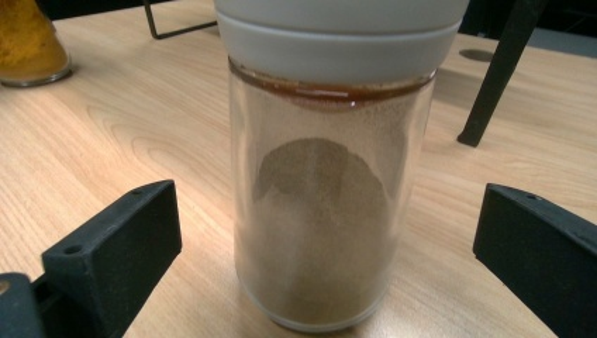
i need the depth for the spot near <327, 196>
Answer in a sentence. From the viewpoint of this photo, the spot near <327, 196> is 78mm away.
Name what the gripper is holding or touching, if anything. Nothing
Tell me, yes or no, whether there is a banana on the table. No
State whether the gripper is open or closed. The gripper is open.
